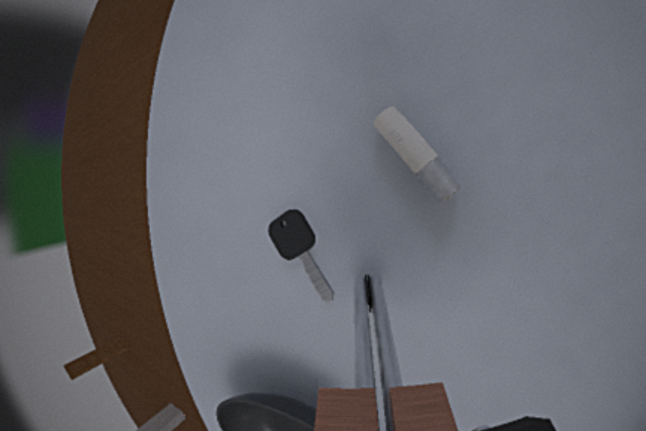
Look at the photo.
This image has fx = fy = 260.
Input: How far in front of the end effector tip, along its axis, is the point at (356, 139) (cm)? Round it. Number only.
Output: 2
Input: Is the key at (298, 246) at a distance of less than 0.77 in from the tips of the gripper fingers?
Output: No
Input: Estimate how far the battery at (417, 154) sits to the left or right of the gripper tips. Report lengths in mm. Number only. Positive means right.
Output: 21
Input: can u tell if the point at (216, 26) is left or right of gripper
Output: left
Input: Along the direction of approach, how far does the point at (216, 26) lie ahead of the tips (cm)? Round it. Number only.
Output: 7
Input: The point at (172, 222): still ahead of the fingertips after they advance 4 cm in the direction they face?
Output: Yes
